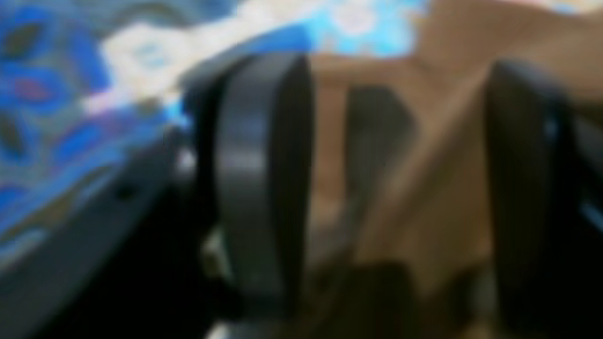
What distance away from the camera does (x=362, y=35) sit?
0.19 metres

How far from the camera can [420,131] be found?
6.61 inches

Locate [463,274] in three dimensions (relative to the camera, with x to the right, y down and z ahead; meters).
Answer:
(0.045, 0.029, 0.171)

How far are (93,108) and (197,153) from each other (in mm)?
144

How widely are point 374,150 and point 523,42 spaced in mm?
54

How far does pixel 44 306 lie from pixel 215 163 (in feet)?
0.10

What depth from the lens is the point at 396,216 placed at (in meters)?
0.17

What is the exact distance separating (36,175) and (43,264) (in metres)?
0.17

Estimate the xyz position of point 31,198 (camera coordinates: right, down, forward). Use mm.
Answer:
(-92, 10, 234)

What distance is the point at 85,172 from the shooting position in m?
0.23

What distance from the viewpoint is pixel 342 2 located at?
0.20 meters

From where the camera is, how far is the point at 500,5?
18.1 cm

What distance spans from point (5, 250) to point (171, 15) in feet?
0.34

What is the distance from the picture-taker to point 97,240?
0.258 feet

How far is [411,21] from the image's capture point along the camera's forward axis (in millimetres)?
188

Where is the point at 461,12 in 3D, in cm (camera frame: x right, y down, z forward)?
(4.8, -4.7, 18.4)

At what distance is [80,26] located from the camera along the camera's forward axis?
21.7 centimetres

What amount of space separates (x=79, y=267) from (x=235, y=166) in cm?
2.4
